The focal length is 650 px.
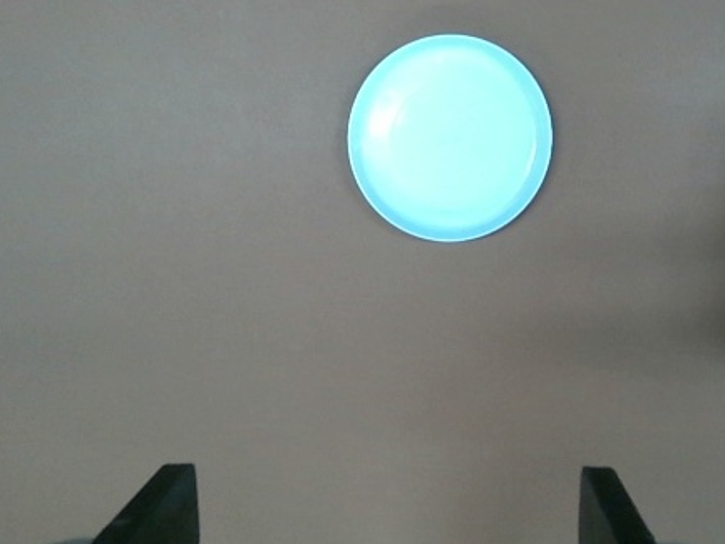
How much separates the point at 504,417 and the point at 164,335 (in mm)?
350

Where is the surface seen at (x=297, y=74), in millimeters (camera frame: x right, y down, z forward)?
(-60, -185, 611)

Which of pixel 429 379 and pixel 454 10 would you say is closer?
pixel 454 10

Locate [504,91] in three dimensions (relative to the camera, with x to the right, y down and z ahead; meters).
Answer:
(0.130, -0.165, 0.577)

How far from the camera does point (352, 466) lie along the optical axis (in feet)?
2.191

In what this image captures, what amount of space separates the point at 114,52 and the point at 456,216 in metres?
0.359

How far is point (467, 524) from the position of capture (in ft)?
2.164

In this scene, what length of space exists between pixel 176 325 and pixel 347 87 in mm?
290

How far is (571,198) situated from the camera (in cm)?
58.9

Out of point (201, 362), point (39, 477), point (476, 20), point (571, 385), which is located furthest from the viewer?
point (39, 477)

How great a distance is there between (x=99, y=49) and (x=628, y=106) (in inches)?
19.66

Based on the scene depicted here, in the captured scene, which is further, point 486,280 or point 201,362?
point 201,362

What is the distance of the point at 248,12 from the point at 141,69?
4.60 inches

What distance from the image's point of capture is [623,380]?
0.610m

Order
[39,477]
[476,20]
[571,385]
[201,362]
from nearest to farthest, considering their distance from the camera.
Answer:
[476,20] → [571,385] → [201,362] → [39,477]

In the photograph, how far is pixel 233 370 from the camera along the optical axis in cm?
67.0

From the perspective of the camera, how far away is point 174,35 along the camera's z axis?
623 millimetres

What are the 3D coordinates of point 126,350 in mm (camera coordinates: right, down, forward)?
(-237, 79, 685)

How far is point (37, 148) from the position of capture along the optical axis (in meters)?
0.662

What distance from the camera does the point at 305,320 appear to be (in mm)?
650

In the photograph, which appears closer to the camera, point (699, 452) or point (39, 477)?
point (699, 452)

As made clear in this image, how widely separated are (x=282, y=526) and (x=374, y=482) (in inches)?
4.34

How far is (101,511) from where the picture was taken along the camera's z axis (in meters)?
0.721
